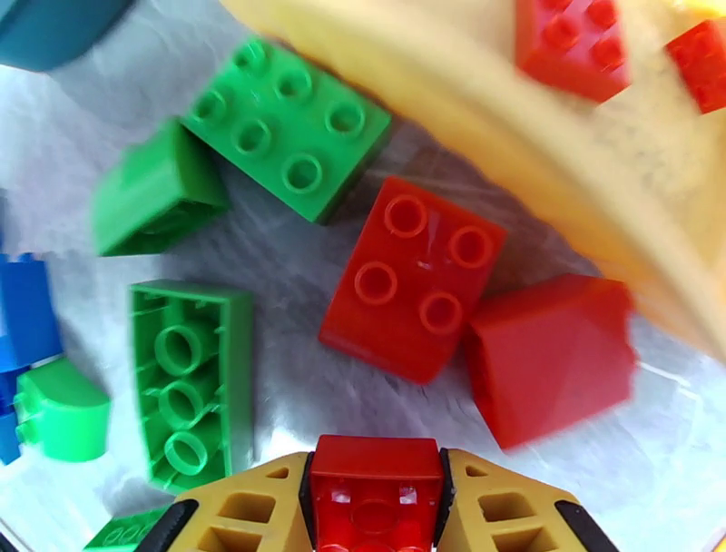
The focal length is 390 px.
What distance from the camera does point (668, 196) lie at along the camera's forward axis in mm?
98

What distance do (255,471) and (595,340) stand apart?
0.08 meters

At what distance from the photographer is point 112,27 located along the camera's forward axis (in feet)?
0.32

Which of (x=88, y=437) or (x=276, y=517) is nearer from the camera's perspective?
(x=276, y=517)

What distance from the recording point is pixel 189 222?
0.321 feet

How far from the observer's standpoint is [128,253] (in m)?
0.09

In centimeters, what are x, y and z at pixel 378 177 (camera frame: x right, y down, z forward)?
(0.2, -2.8, 10.5)

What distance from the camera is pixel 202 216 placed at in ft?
0.33

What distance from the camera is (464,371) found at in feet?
0.36

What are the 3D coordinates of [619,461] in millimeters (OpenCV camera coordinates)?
(96, 71, 111)

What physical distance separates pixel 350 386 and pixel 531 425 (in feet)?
0.18

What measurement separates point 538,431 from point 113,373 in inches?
5.48

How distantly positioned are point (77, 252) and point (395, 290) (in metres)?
0.12

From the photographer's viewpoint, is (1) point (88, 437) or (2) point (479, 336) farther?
(1) point (88, 437)

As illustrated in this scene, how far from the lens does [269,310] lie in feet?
0.36

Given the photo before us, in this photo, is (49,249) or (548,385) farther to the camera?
(49,249)

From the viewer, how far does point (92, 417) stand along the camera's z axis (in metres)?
0.10

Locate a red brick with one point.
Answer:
[376,508]
